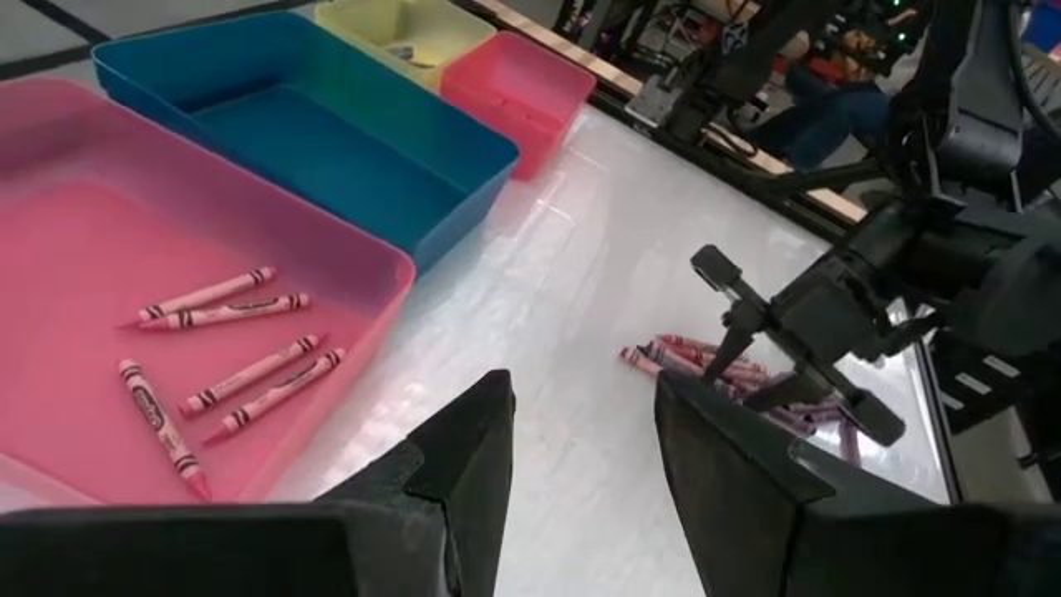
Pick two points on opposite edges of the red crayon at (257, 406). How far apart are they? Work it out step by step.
Physical size ≈ 8.8 cm
Endpoints: (206, 441), (342, 350)
Apparent size = √((342 - 206)² + (441 - 350)²) = 164 px
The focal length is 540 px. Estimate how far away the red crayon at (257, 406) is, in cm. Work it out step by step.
Depth = focal length · physical size / apparent size = 540 · 8.8 / 164 = 29.0 cm
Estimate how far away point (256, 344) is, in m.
0.320
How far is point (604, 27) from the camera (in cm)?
225.2
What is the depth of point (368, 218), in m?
0.438
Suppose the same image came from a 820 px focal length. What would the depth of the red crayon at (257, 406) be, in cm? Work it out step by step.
Depth = focal length · physical size / apparent size = 820 · 8.8 / 164 = 44.0 cm
